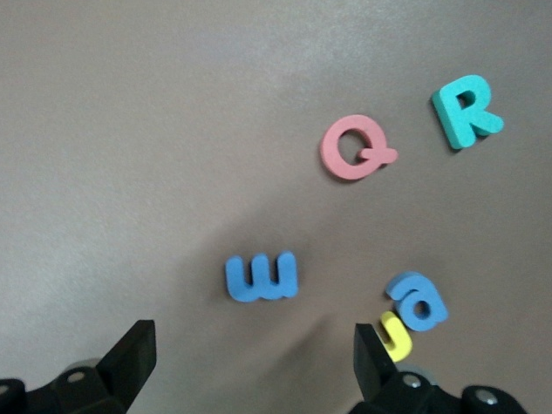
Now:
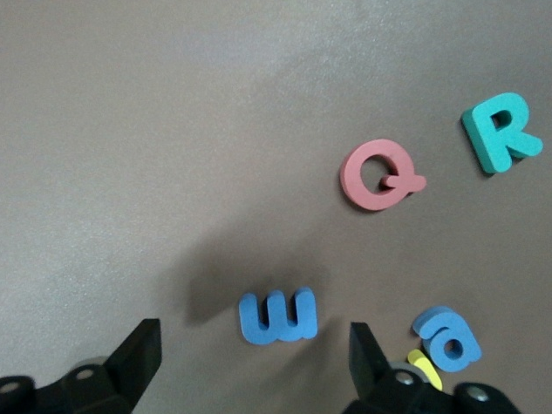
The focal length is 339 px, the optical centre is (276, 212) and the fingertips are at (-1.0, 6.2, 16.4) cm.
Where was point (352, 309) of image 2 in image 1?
[331, 273]
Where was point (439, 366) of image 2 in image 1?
[409, 326]
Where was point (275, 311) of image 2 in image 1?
[259, 272]
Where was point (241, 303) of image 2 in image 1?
[228, 264]
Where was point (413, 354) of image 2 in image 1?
[386, 315]
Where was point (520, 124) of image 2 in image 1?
[482, 103]
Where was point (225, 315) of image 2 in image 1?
[213, 278]
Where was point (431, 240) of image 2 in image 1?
[402, 210]
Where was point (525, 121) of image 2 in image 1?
[487, 101]
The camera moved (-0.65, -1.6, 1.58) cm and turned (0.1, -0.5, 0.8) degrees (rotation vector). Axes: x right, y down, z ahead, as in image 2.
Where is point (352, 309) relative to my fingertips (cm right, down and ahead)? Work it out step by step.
Match in image 1: (331, 273)
Lens distortion: small
Without the rotation = (331, 273) rotated by (-0.1, 0.5, -0.8) degrees = (335, 273)
Parallax in y = 273 − 309 = -36 px
Pixels from centre = 273 − 212 = 61 px
Depth = (focal length × move down − pixels from centre × move ahead) / parallax = (339 × (-1.6) − 61 × 1.58) / (-36) = (-542.4 − 96.38) / (-36) = -638.78 / (-36) = 17.7 cm
Right of the camera = (x − centre x) × depth / focal length = (352 − 276) × 17.7 / 339 = 4.0 cm
Down from the camera = (y − centre y) × depth / focal length = (309 − 212) × 17.7 / 339 = 5.1 cm
From the fingertips = (right, down, depth) − fingertips = (4.0, 5.1, 17.7) − (-1.0, 6.2, 16.4) = (5.0, -1.1, 1.3) cm
Would the fingertips close on that exact spot? no
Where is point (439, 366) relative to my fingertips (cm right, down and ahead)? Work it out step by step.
Match in image 1: (409, 326)
Lens distortion: small
Without the rotation = (409, 326) rotated by (-0.1, 0.5, -0.8) degrees = (414, 325)
Parallax in y = 325 − 366 = -41 px
Pixels from centre = 325 − 212 = 113 px
Depth = (focal length × move down − pixels from centre × move ahead) / parallax = (339 × (-1.6) − 113 × 1.58) / (-41) = (-542.4 − 178.54) / (-41) = -720.94 / (-41) = 17.6 cm
Right of the camera ≈ 8.6 cm
Down from the camera ≈ 8.1 cm
From the fingertips = (right, down, depth) − fingertips = (8.6, 8.1, 17.6) − (-1.0, 6.2, 16.4) = (9.6, 1.9, 1.2) cm
Would the fingertips close on that exact spot? no
